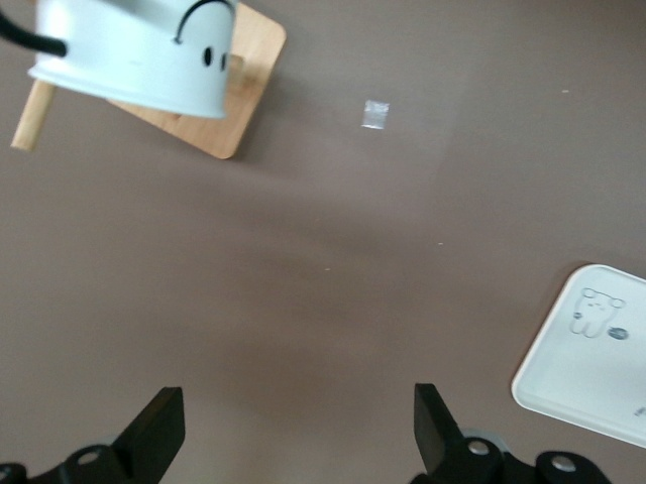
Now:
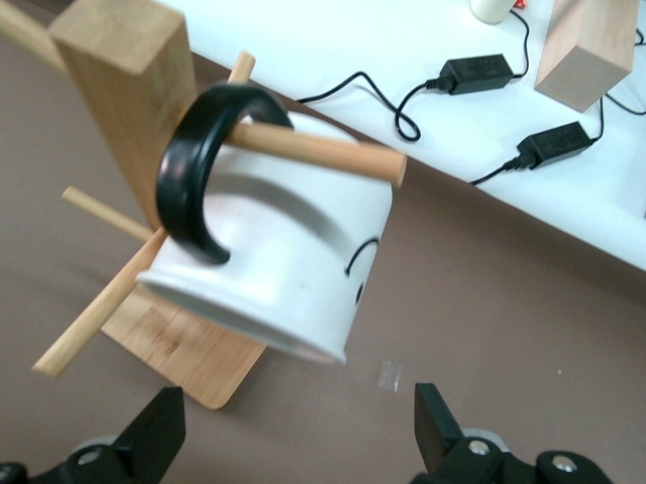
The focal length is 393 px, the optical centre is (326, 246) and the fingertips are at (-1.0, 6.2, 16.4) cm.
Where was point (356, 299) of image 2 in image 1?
[204, 63]
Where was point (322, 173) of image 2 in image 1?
out of view
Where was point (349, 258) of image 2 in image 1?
[175, 28]
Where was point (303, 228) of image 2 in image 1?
[115, 8]
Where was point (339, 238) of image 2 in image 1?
[157, 10]
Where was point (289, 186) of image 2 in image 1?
out of view
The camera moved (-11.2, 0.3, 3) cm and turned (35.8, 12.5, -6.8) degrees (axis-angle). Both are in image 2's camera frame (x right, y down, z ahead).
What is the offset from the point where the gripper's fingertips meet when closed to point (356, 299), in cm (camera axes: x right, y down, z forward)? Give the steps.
Same point in image 1: (204, 63)
Lens distortion: small
With the camera's turn undone = (204, 63) rotated by (-35.8, -12.5, 6.8) degrees = (125, 299)
Shift in x = 125 − 356 = -231 px
Pixels from centre = 125 − 326 = -201 px
Depth = (focal length × move right − pixels from centre × move ahead) ÷ shift = (393 × (-11.2) − (-201) × 3) ÷ (-231) = (-4401.6 − (-603)) ÷ (-231) = -3798.6 ÷ (-231) = 16.4 cm
Right of the camera = (x − centre x) × depth ÷ focal length = (356 − 326) × 16.4 ÷ 393 = 1.3 cm
Down from the camera = (y − centre y) × depth ÷ focal length = (299 − 246) × 16.4 ÷ 393 = 2.2 cm
From the fingertips = (right, down, depth) − fingertips = (1.3, 2.2, 16.4) − (-1.0, 6.2, 16.4) = (2.3, -4.0, 0.0) cm
Between the fingers? no
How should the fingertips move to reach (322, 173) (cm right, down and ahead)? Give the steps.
Same point in image 1: out of view, so can't triangulate
Depth by eye ≈ 15.4 cm
Right of the camera = (x − centre x) × depth ÷ focal length = (322 − 326) × 15.4 ÷ 393 = -0.2 cm
Down from the camera = (y − centre y) × depth ÷ focal length = (173 − 246) × 15.4 ÷ 393 = -2.9 cm
From the fingertips = (right, down, depth) − fingertips = (-0.2, -2.9, 15.4) − (-1.0, 6.2, 16.4) = (0.8, -9.1, -1.0) cm
Between the fingers? no
